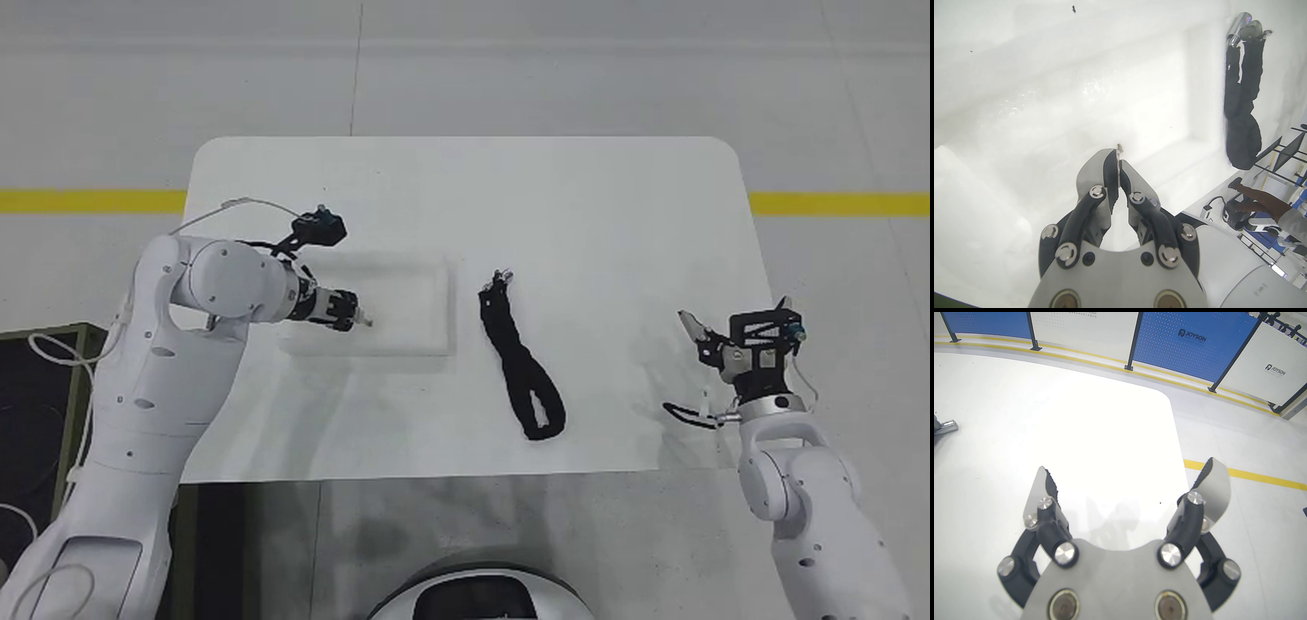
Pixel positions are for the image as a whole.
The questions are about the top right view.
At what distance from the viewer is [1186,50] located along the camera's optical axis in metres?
0.151

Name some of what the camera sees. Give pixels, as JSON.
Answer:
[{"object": "small key", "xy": [1118, 150]}]

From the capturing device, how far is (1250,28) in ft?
0.467

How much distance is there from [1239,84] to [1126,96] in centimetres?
18.0

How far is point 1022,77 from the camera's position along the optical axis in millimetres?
103

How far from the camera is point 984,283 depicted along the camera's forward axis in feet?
0.576

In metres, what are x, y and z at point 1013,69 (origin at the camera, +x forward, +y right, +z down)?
(0.100, -0.080, -0.069)

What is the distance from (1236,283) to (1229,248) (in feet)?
0.303

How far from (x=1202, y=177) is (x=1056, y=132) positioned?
0.290m

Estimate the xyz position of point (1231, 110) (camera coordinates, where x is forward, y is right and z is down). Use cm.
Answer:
(21.4, 17.9, -7.9)

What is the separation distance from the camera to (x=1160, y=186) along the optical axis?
9.52 inches

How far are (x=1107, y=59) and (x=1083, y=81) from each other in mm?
30

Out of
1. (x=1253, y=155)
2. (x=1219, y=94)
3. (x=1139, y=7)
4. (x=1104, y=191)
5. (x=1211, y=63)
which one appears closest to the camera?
(x=1104, y=191)

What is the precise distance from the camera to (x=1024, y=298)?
226 mm

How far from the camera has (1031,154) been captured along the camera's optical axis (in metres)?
0.123

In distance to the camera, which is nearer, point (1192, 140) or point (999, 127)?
point (999, 127)

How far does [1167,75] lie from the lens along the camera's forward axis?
0.148 m

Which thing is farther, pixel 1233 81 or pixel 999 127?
pixel 1233 81
